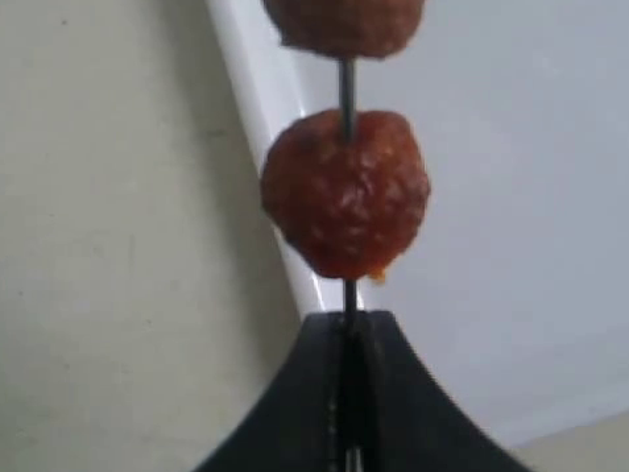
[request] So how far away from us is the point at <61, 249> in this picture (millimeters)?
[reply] 177 mm.
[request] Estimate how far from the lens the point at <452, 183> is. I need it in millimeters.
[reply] 176 mm.
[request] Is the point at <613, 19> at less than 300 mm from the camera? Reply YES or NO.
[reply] YES.
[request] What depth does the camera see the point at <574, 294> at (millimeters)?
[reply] 177 mm.
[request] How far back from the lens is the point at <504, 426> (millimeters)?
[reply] 173 mm.
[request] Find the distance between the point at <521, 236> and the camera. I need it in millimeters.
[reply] 177 mm.
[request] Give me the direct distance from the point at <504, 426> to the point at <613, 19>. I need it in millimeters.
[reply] 115 mm.
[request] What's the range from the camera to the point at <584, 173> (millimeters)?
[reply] 176 mm.
